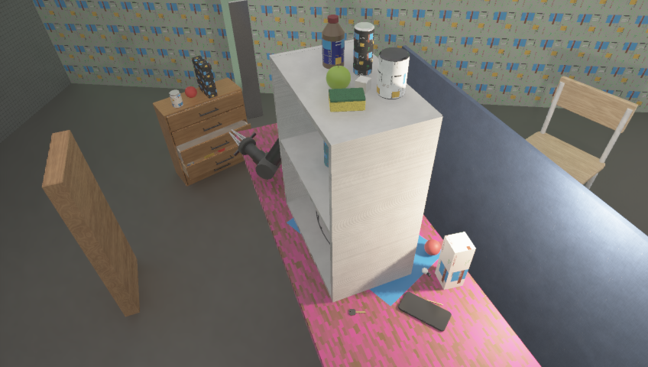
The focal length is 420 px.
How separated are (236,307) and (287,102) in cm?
138.1

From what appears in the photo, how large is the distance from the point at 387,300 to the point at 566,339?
2.451 feet

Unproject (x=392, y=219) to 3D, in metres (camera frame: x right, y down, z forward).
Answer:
(0.195, 0.104, 1.186)

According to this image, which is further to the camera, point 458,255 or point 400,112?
point 458,255

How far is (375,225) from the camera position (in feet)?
3.847

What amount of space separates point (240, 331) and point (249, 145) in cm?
104.7

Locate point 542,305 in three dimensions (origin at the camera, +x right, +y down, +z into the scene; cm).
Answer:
(85.2, 47.4, 161.6)

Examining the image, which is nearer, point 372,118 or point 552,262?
point 372,118

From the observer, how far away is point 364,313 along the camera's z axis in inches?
51.92

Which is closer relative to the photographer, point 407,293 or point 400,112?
point 400,112

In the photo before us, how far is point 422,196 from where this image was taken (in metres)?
1.170

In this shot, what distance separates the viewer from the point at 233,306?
91.13 inches

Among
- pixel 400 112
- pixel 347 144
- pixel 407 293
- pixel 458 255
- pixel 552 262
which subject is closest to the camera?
pixel 347 144

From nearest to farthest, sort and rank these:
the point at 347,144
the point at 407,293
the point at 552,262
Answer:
the point at 347,144 → the point at 407,293 → the point at 552,262

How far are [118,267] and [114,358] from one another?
460 mm

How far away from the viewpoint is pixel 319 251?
4.872 ft

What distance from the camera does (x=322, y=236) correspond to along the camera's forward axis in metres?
1.535

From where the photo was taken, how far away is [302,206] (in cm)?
165.6

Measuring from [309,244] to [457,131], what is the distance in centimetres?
86.6

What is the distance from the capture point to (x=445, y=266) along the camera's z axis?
1331 millimetres

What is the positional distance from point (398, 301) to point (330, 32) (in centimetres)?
85.2

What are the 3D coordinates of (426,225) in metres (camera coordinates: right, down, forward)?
(0.390, 0.159, 1.590)

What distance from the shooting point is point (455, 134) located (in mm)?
1875
